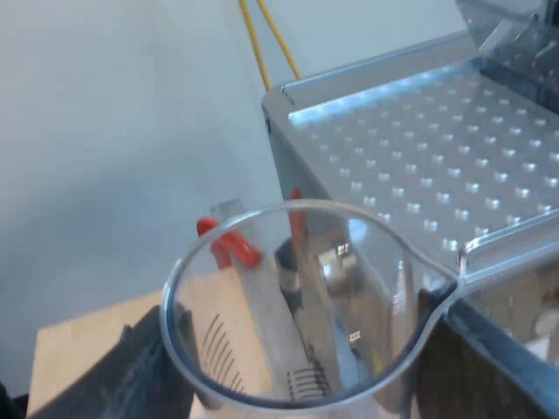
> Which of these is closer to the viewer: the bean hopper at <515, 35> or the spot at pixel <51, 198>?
bean hopper at <515, 35>
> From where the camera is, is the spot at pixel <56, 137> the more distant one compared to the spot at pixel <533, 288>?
Yep.
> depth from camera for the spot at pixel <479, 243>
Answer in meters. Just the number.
0.245
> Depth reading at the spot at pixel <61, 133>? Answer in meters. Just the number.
1.095
